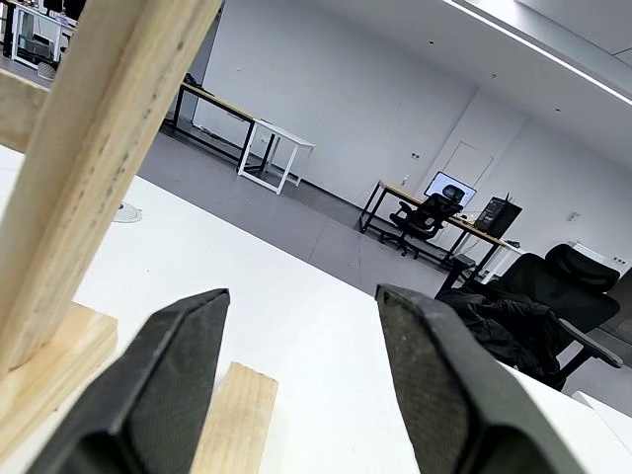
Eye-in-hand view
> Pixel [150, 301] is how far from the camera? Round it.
Estimated at 0.25 m.
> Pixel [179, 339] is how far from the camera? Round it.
Estimated at 0.07 m.
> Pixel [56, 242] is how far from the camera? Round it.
Estimated at 0.10 m.
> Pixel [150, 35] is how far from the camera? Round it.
Estimated at 0.09 m.
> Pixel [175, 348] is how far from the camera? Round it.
Estimated at 0.07 m.
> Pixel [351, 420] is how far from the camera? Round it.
Estimated at 0.23 m.
